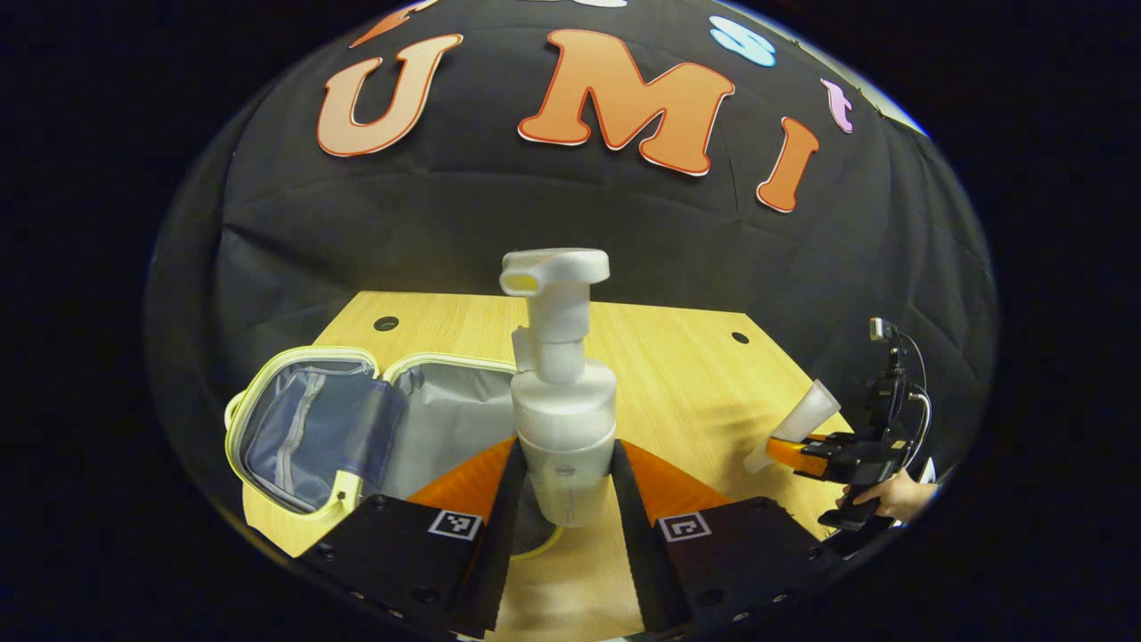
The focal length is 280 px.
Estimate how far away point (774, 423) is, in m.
0.419
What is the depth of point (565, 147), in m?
0.424
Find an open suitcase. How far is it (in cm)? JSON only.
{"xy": [357, 428], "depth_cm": 24.5}
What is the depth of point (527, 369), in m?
0.115
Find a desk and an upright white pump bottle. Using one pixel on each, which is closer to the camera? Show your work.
Desk: at (686, 374), depth ≈ 52.2 cm
Upright white pump bottle: at (562, 392), depth ≈ 10.3 cm
Comparison: 10.3 < 52.2
Closer: upright white pump bottle
